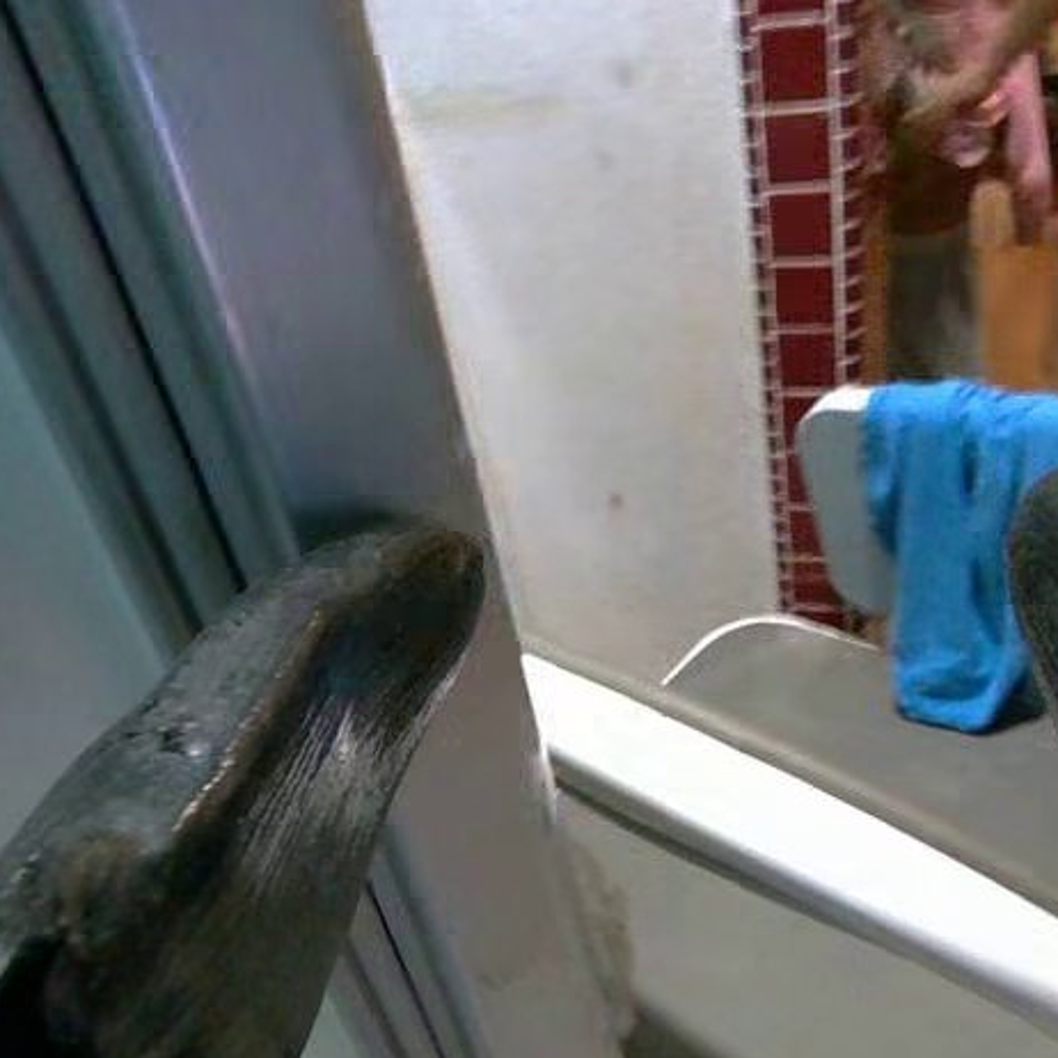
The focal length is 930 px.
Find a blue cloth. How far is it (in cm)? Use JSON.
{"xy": [965, 543], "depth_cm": 58.4}
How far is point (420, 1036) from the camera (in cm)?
13.9
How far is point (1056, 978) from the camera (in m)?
0.182
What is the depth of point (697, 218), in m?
0.675
